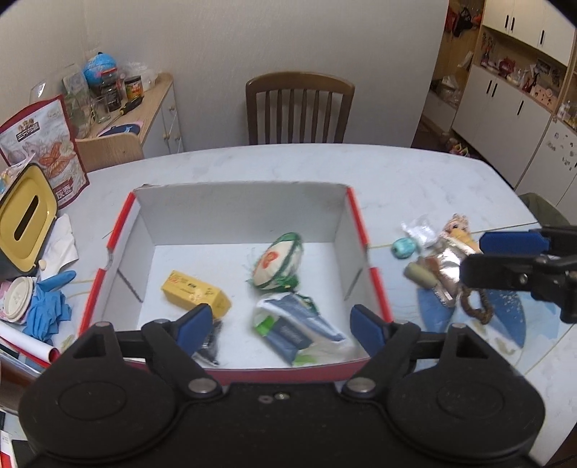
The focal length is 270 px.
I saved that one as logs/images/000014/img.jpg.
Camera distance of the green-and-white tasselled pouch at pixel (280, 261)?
28.6 cm
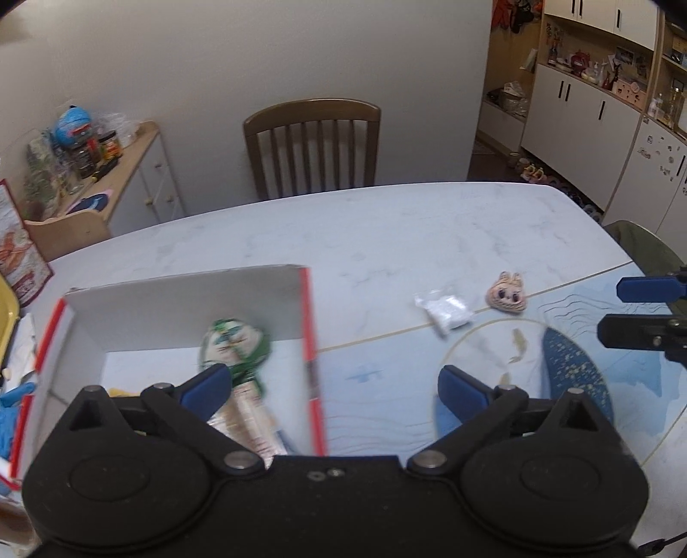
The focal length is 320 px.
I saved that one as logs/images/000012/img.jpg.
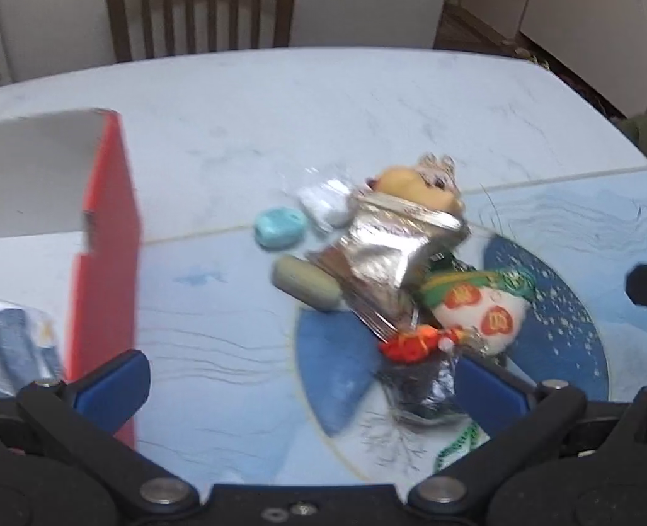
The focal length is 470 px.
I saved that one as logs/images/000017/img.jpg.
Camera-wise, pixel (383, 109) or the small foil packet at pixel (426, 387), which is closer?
the small foil packet at pixel (426, 387)
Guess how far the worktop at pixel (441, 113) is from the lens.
51.2 cm
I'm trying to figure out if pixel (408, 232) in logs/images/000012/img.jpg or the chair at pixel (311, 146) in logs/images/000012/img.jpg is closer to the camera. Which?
pixel (408, 232) in logs/images/000012/img.jpg
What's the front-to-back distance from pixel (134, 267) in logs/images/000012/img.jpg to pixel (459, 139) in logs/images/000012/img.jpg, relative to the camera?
78.9 cm
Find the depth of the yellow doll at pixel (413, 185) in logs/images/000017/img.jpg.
34.7 cm
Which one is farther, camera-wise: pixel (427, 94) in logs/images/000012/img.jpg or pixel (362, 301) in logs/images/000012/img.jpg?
pixel (427, 94) in logs/images/000012/img.jpg
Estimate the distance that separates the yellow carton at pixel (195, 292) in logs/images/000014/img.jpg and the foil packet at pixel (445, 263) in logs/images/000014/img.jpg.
34.1 cm
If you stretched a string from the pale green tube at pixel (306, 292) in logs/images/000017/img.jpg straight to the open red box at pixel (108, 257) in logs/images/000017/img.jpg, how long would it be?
13.3 cm
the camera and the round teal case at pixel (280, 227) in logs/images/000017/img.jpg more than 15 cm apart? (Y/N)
Y
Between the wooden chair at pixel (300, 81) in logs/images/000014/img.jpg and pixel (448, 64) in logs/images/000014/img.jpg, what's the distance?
239.8 cm
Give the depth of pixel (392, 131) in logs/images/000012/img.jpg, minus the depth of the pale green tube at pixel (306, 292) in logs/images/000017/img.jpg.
82.0 cm
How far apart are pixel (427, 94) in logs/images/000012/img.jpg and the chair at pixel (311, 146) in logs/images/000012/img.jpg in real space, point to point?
51.4 cm
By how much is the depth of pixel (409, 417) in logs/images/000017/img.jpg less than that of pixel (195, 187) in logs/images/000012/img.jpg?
82.0 cm
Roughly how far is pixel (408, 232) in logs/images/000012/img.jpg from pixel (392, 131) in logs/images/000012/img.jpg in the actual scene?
86.6 cm
